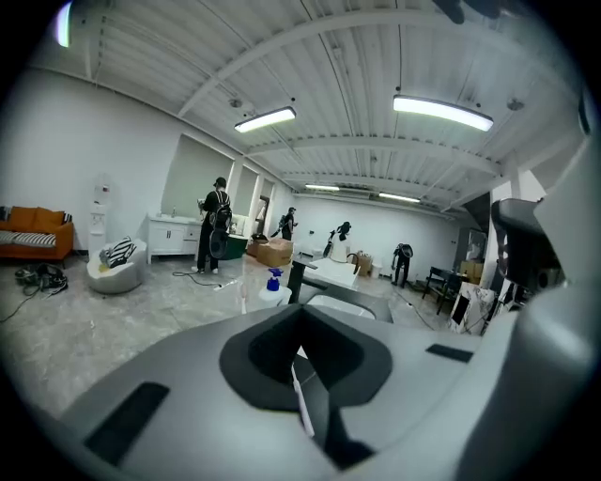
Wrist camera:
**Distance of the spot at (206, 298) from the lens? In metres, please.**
1.49 metres.

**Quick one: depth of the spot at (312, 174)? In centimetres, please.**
419 centimetres.

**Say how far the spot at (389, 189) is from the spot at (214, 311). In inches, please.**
188 inches.

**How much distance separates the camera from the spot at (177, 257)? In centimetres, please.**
235 centimetres.

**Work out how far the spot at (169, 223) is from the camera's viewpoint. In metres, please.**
1.95 metres.

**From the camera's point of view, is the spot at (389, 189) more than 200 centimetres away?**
Yep.

